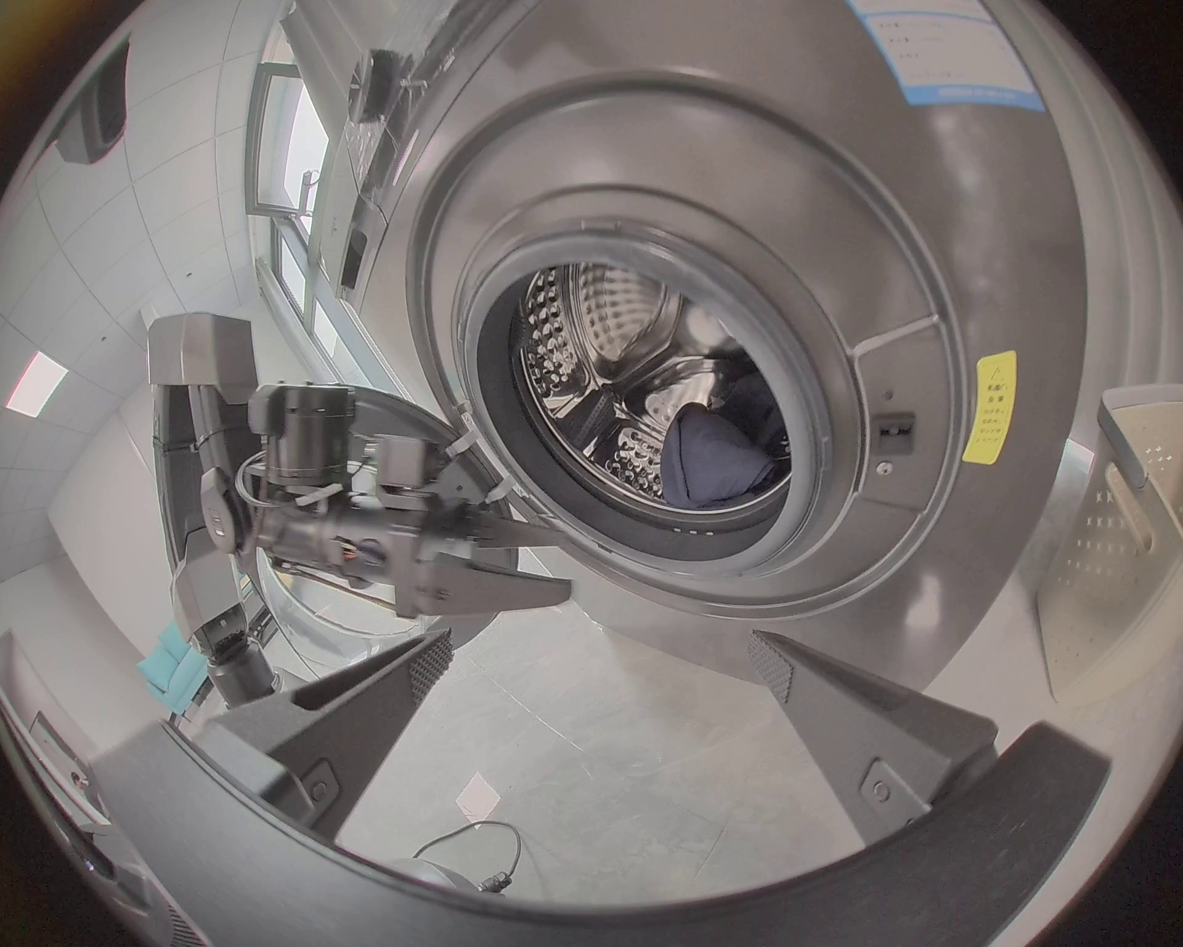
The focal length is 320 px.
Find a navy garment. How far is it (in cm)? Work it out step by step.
Pixel: (712, 462)
Edges: (667, 503), (739, 427)
Span in pixels = √((739 − 667)² + (503 − 427)²) = 105 px
Real span ≈ 12.5 cm
Depth = focal length × real span / span in pixels = 320 × 12.5 / 105 = 38.1 cm
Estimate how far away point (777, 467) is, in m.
0.32
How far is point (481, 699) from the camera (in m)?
0.62
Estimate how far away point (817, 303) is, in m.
0.11
